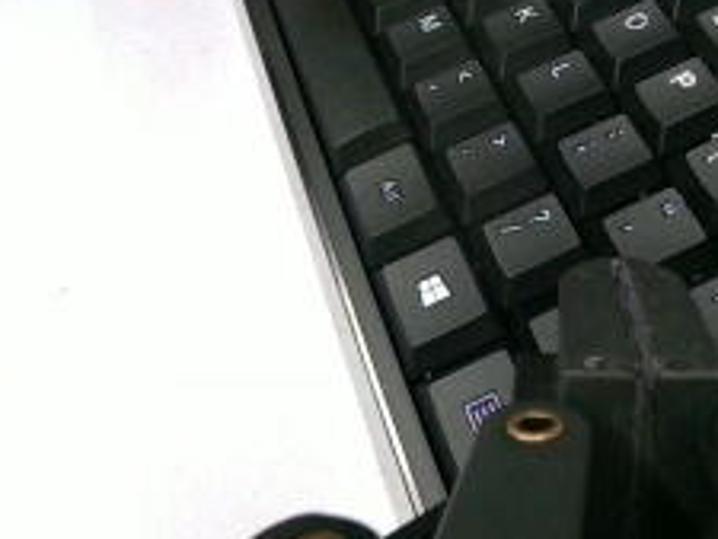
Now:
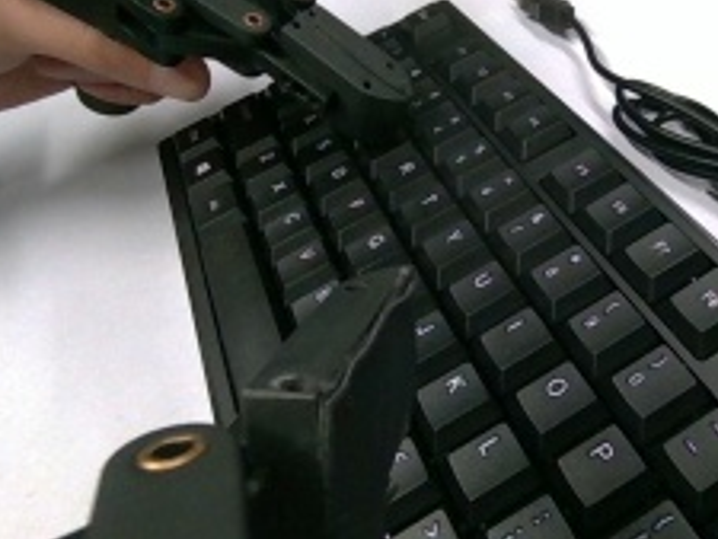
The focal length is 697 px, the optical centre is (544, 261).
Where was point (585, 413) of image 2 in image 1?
[666, 46]
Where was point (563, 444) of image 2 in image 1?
[640, 73]
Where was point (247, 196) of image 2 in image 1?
out of view
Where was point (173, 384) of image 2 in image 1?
[205, 26]
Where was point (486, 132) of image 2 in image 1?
out of view
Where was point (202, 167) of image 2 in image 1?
out of view
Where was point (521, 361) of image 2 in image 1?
out of view
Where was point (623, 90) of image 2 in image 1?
out of view
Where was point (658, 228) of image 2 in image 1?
out of view
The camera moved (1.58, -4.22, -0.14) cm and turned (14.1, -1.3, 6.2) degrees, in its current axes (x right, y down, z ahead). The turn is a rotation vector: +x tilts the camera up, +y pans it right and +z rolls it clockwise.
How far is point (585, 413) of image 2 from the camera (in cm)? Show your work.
Same point in image 1: (666, 46)
Lens distortion: small
Corrected for the turn = (666, 46) rotated by (-14.1, 1.3, -6.2) degrees = (663, 211)
Parallax in y = 211 - 413 = -202 px
Pixels from centre = 211 - 261 = -50 px
Depth = (focal length * move down - pixels from centre * move ahead) / parallax = (697 * (-4.22) - (-50) * (-0.14)) / (-202) = (-2941.34 - 7) / (-202) = -2948.34 / (-202) = 14.6 cm
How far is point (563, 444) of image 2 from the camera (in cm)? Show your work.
Same point in image 1: (640, 73)
Lens distortion: small
Corrected for the turn = (640, 73) rotated by (-14.1, 1.3, -6.2) degrees = (641, 239)
Parallax in y = 239 - 444 = -205 px
Pixels from centre = 239 - 261 = -22 px
Depth = (focal length * move down - pixels from centre * move ahead) / parallax = (697 * (-4.22) - (-22) * (-0.14)) / (-205) = (-2941.34 - 3.08) / (-205) = -2944.42 / (-205) = 14.4 cm
